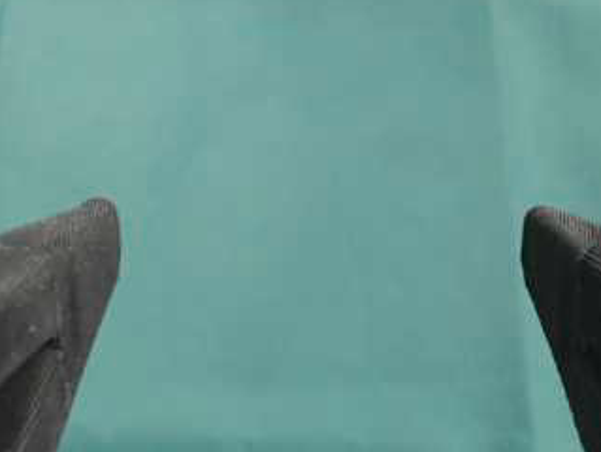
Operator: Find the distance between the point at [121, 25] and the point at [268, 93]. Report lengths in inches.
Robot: about 3 in
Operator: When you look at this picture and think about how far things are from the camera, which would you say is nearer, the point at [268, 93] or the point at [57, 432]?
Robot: the point at [57, 432]
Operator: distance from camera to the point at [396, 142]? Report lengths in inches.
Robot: about 20 in
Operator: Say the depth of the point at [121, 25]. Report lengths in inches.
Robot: about 22 in
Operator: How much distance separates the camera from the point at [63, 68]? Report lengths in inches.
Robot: about 21 in
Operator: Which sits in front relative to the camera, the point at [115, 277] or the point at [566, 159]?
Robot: the point at [115, 277]
